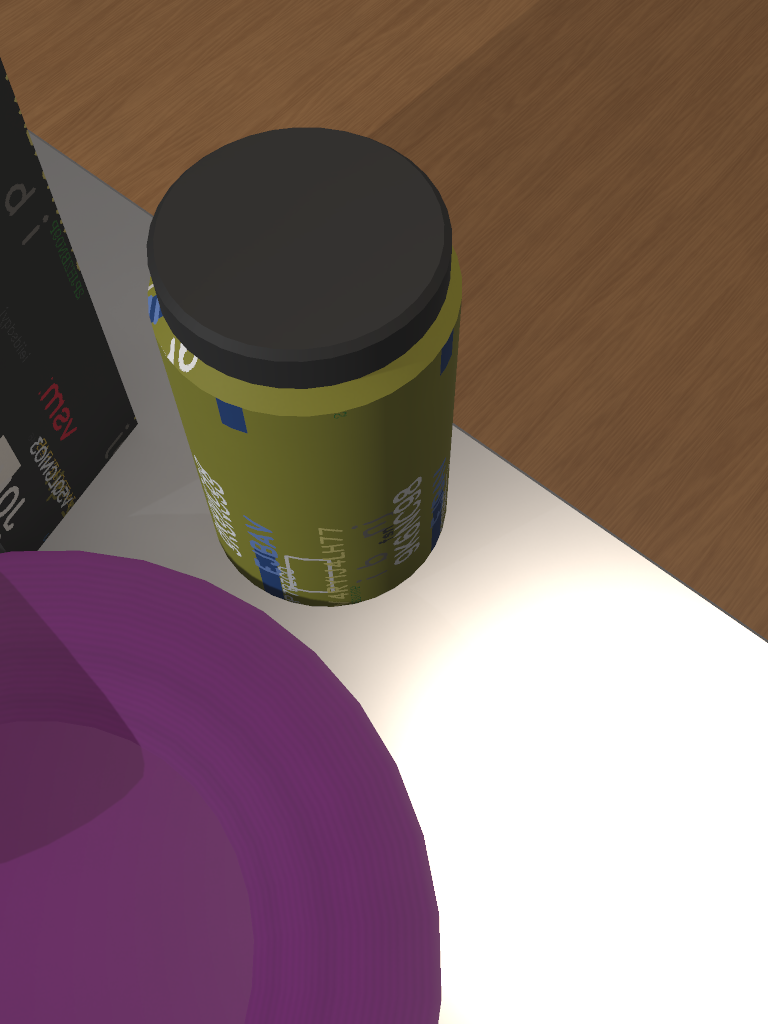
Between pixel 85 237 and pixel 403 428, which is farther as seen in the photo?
pixel 85 237

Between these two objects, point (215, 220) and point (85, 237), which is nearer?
point (215, 220)

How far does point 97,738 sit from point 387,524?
11.6 cm

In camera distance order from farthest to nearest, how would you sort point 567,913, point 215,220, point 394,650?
point 394,650, point 567,913, point 215,220

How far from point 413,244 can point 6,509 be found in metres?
0.170

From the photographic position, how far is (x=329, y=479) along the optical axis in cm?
30.5

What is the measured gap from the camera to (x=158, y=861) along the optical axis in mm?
341

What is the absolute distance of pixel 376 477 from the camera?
311 millimetres

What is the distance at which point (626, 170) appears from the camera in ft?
4.666

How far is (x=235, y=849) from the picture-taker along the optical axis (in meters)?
0.343

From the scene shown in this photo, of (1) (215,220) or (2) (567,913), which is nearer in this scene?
(1) (215,220)

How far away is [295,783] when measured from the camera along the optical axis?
13.56 inches

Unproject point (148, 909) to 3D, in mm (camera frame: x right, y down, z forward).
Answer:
(-70, 117, 335)

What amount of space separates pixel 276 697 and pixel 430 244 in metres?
0.153

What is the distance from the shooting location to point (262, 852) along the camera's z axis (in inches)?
13.38

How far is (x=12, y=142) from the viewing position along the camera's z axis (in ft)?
0.961

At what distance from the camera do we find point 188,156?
56.84 inches

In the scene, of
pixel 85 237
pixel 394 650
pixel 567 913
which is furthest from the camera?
pixel 85 237

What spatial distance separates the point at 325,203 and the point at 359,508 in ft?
0.282

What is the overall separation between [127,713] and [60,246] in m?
0.145

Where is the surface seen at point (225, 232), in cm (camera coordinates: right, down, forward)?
(-3.9, -6.9, 27.9)

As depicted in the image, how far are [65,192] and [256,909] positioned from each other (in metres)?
0.305

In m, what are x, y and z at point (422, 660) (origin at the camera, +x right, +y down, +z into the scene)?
(0.013, 0.049, 0.375)
